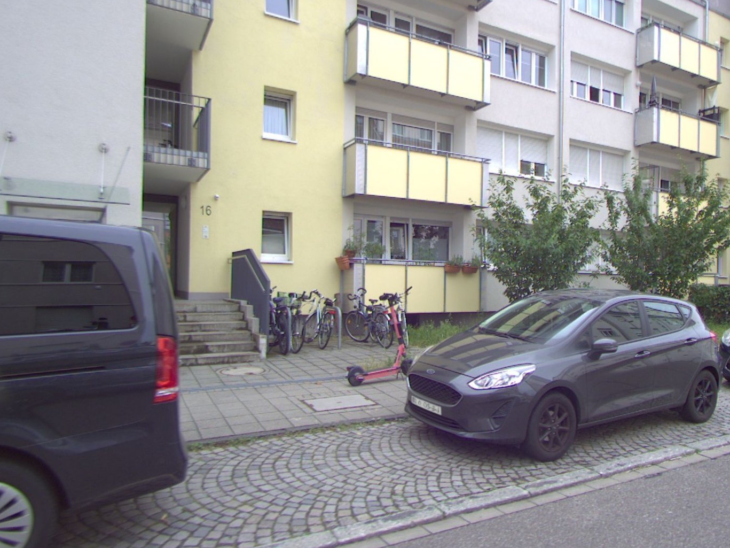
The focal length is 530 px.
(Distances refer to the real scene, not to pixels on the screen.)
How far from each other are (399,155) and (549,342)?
9.05 m

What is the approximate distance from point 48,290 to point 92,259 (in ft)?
0.93

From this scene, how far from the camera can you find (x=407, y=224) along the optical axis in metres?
14.8

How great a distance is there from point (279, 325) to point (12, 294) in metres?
6.93

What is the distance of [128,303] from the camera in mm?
3135

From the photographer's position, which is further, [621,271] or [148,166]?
[621,271]

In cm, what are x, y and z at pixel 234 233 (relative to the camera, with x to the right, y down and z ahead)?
(-290, -87, 1219)

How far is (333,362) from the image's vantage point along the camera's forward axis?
8.39 meters

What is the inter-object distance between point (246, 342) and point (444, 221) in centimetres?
805

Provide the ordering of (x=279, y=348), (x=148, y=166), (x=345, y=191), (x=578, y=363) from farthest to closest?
(x=345, y=191) > (x=148, y=166) > (x=279, y=348) > (x=578, y=363)

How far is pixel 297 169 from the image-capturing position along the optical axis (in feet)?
42.0

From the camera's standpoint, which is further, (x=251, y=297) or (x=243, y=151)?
(x=243, y=151)

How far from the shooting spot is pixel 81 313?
2929 millimetres

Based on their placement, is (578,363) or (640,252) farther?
(640,252)

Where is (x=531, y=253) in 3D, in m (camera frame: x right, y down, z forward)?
(3.82, -0.44, 11.78)

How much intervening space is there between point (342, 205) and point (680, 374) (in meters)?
9.16

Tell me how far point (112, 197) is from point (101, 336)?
13.9 feet

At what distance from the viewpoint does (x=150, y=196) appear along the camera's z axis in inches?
543

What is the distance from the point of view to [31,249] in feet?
9.85

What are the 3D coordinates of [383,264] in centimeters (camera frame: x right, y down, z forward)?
(46, -21, 1292)

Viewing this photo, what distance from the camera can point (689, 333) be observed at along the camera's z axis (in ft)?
19.0

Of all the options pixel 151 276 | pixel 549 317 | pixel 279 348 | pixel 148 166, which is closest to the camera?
pixel 151 276

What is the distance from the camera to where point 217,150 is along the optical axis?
473 inches
